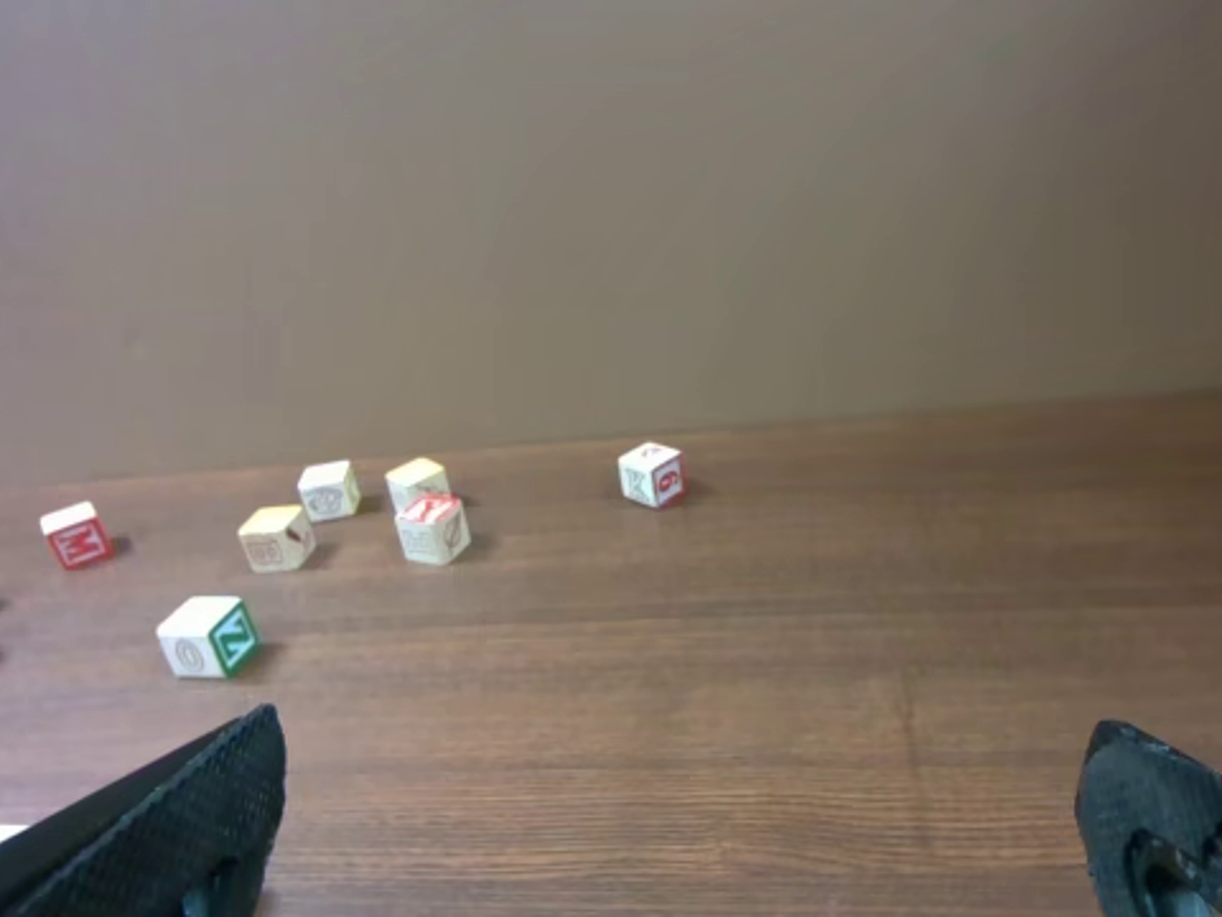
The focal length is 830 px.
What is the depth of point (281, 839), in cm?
32.1
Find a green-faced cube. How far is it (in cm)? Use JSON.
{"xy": [207, 635], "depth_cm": 40.6}
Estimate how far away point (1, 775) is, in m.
0.370
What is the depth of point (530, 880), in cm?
29.3
